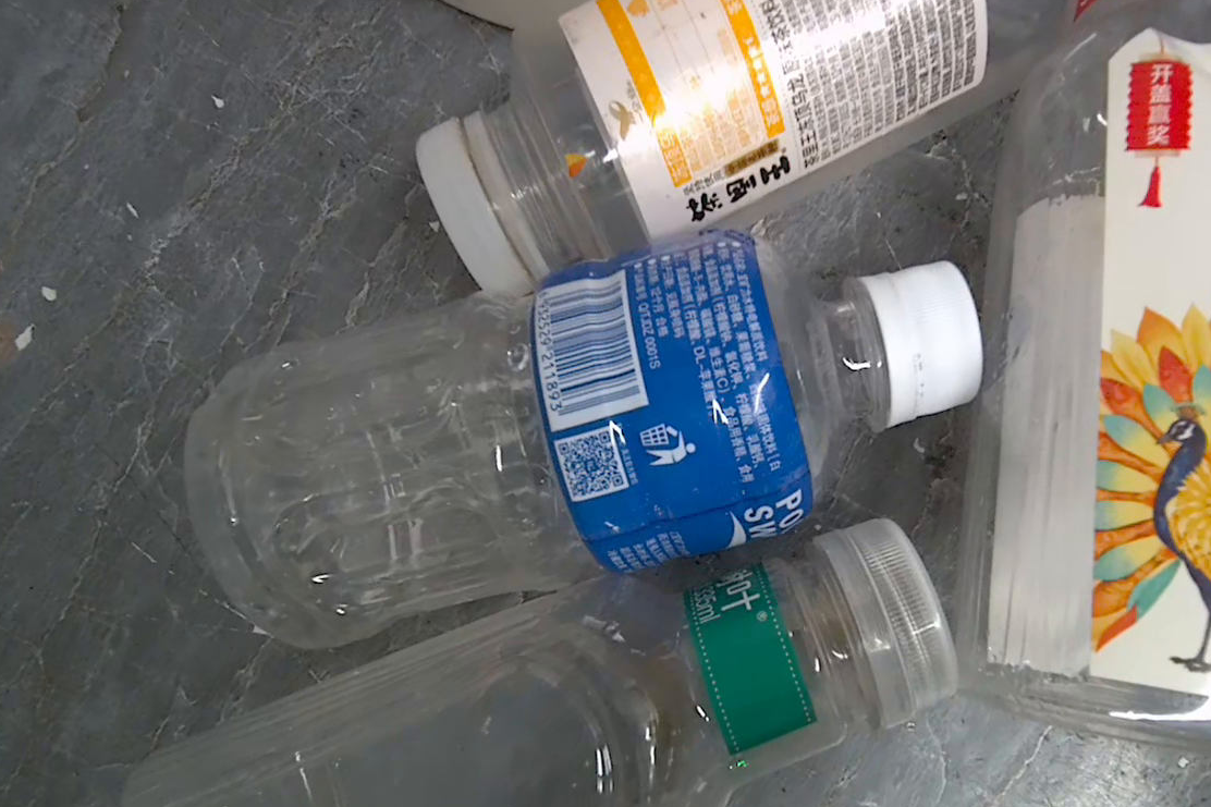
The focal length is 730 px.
How long is the blue-labelled bottle near (x=488, y=445)?
A. 0.083 m
B. 0.297 m
C. 0.563 m
D. 0.157 m
D. 0.157 m
Find the distance between the blue-labelled bottle near (x=488, y=445) and the sunflower-label bottle near (x=1148, y=563).
A. 0.118 m
B. 0.055 m
C. 0.038 m
D. 0.081 m
A. 0.118 m
